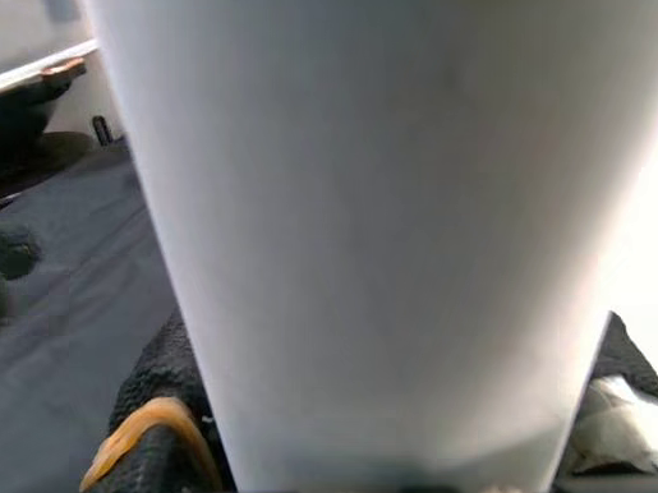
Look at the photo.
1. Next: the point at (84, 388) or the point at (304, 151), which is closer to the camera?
The point at (304, 151).
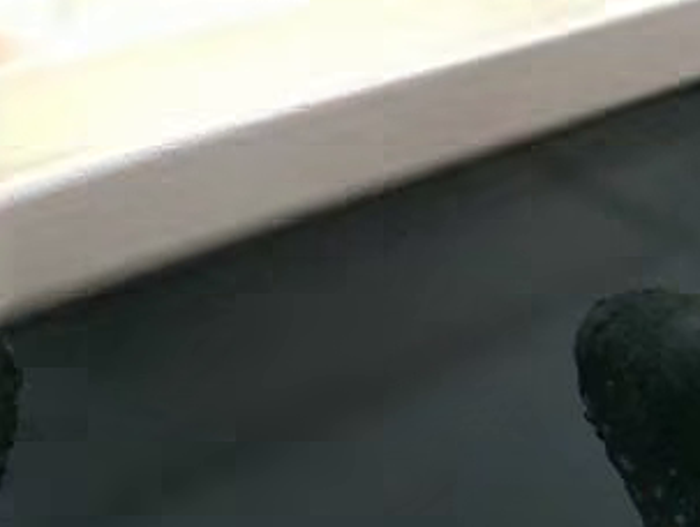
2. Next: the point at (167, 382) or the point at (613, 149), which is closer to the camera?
The point at (167, 382).
